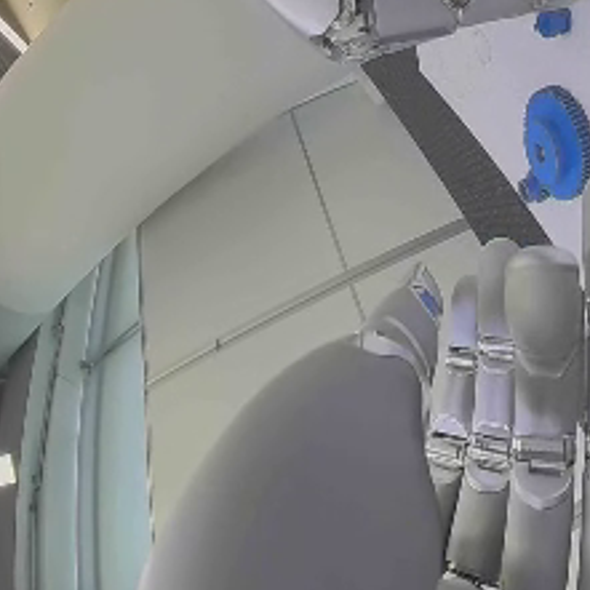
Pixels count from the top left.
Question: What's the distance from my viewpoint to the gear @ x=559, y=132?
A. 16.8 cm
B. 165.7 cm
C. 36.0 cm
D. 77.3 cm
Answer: A.

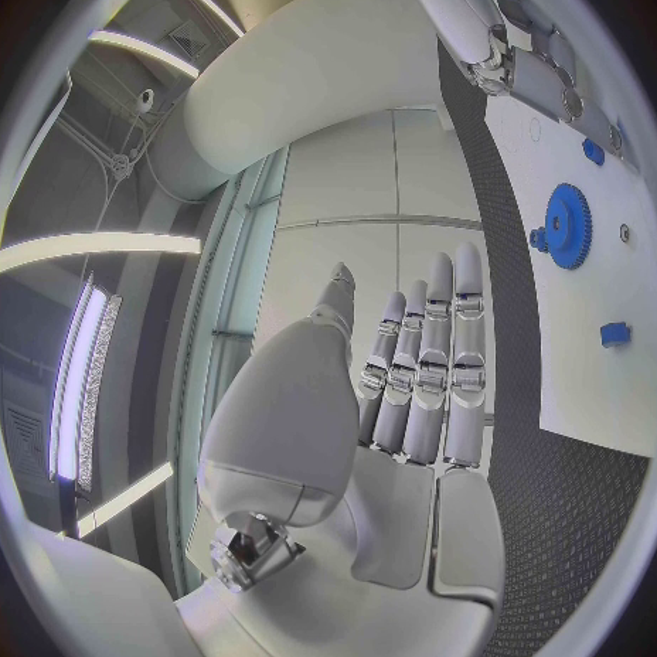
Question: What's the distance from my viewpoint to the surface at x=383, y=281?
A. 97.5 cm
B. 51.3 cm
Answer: A.

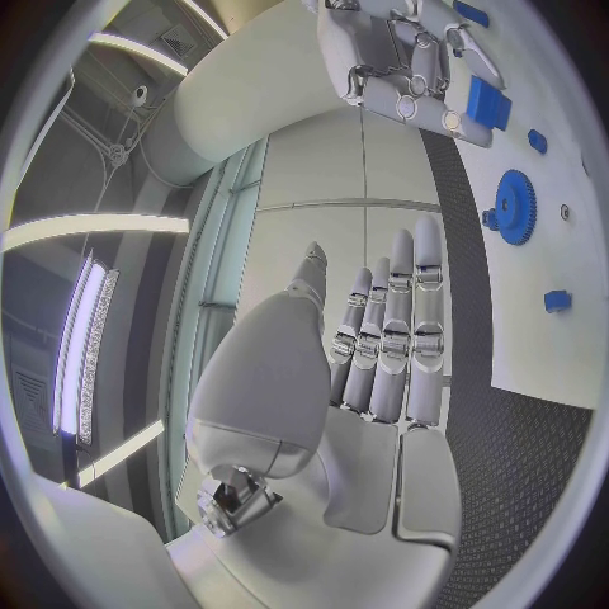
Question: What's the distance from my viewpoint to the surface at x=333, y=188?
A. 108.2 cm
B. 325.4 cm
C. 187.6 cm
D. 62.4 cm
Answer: A.

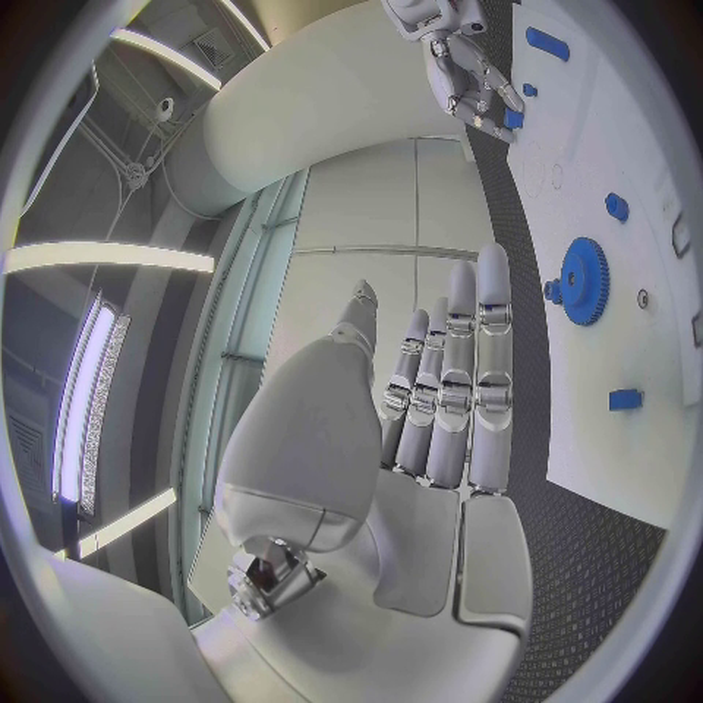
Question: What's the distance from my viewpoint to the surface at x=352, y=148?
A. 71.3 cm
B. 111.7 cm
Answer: B.

